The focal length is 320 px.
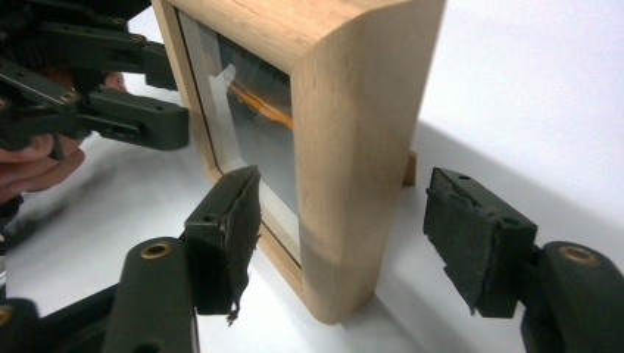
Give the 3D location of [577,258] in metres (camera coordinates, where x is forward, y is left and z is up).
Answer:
(0.061, -0.052, -0.016)

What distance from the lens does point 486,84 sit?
0.601 feet

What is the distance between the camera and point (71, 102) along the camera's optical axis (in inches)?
5.21

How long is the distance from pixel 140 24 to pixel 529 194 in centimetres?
44.9

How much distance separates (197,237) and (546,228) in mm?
141

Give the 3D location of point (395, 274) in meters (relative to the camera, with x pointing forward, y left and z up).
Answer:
(0.144, -0.038, -0.044)

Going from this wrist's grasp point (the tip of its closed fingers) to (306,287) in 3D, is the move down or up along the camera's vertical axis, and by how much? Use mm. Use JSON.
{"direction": "down", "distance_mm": 33}

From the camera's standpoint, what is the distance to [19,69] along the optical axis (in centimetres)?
13.8

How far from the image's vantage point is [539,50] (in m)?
0.184

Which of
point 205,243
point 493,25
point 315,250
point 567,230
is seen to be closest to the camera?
point 205,243

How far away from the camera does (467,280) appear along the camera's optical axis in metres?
0.079

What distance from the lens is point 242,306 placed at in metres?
0.159

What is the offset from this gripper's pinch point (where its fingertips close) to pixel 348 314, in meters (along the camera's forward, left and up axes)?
(0.022, -0.007, -0.051)

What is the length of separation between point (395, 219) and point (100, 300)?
0.127m

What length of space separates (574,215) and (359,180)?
118 mm

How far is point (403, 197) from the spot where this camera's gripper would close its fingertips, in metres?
0.063

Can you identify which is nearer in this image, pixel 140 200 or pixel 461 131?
pixel 461 131

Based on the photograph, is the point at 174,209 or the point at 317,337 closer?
the point at 317,337

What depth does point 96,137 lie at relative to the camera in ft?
0.941

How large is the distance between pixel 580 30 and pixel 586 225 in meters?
0.124

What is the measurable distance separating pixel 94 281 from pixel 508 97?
26.7cm

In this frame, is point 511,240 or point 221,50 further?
point 221,50

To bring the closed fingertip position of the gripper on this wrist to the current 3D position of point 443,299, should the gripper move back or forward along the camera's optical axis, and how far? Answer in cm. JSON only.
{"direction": "forward", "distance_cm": 2.0}

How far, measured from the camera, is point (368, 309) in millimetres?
140

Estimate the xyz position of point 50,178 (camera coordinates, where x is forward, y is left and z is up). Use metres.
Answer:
(0.200, 0.164, -0.002)

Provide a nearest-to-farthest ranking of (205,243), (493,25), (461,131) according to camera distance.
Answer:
(205,243)
(461,131)
(493,25)

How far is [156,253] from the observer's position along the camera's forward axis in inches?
2.53
